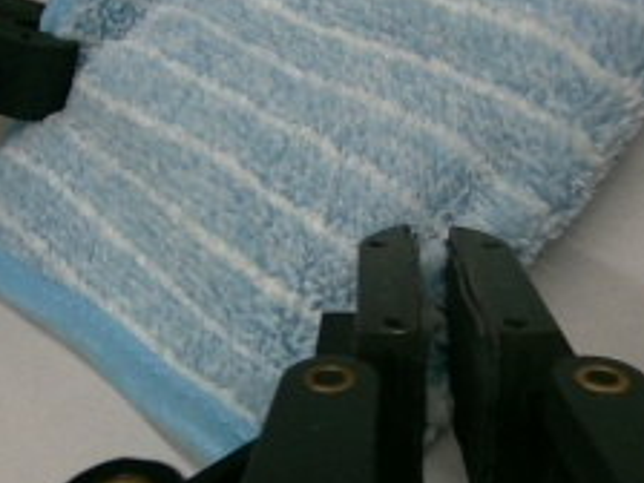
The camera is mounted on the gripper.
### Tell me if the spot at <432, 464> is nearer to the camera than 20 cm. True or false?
True

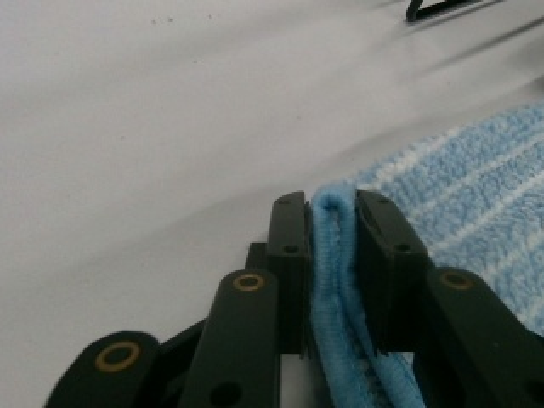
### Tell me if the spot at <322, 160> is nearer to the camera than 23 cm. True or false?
True

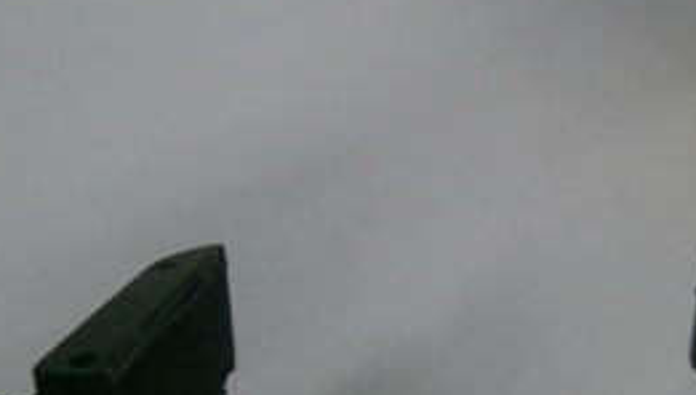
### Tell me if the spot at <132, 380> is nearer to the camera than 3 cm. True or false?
False

